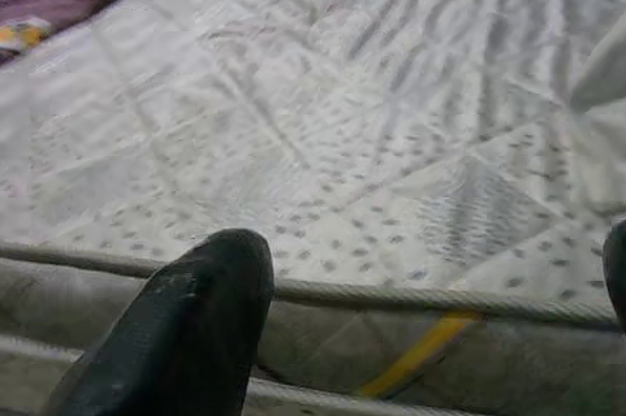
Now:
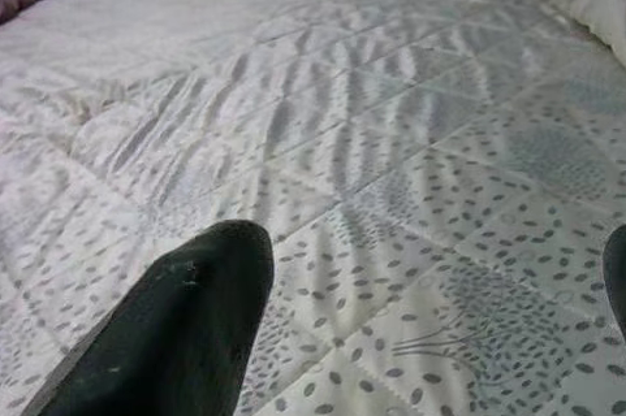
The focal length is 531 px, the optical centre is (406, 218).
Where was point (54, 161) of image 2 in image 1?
[294, 49]
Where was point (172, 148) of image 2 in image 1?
[397, 48]
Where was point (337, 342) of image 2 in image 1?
[569, 215]
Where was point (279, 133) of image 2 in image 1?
[496, 44]
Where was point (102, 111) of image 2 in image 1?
[328, 13]
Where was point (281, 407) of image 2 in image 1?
[519, 255]
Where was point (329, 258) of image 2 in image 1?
[557, 150]
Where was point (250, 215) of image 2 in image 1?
[477, 107]
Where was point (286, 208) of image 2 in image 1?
[511, 106]
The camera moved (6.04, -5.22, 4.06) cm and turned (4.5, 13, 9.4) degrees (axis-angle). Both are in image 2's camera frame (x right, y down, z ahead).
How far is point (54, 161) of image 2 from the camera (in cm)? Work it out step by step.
Match in image 1: (294, 49)
Lens distortion: small
Without the rotation = (294, 49) rotated by (-4.5, -13, -9.4) degrees = (139, 114)
Disparity in x = 139 - 54 = 85 px
Pixels from centre = 139 - 406 = -267 px
Depth = (focal length * move right - pixels from centre * move ahead) / disparity = (531 * 6.04 - (-267) * 4.06) / 85 = (3207.24 - (-1084.02)) / 85 = 4291.26 / 85 = 50.5 cm
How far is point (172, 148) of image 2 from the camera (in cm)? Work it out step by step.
Match in image 1: (397, 48)
Lens distortion: small
Without the rotation = (397, 48) rotated by (-4.5, -13, -9.4) degrees = (251, 102)
Disparity in x = 251 - 172 = 79 px
Pixels from centre = 251 - 406 = -155 px
Depth = (focal length * move right - pixels from centre * move ahead) / disparity = (531 * 6.04 - (-155) * 4.06) / 79 = (3207.24 - (-629.3)) / 79 = 3836.54 / 79 = 48.6 cm
